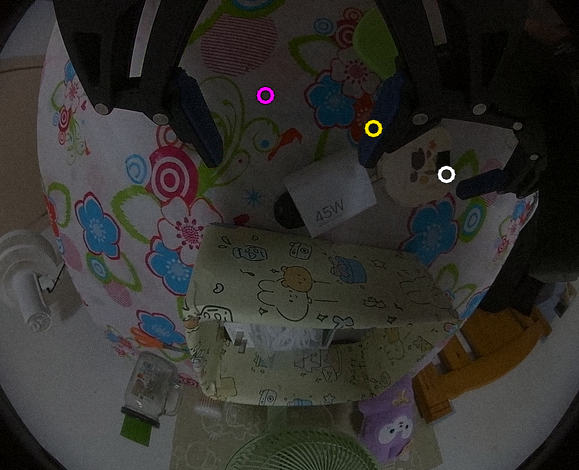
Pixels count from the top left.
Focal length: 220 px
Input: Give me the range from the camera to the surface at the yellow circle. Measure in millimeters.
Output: 92
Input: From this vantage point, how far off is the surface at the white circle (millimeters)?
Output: 167
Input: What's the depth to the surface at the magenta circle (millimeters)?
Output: 143
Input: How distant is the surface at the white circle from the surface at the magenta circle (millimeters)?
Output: 171
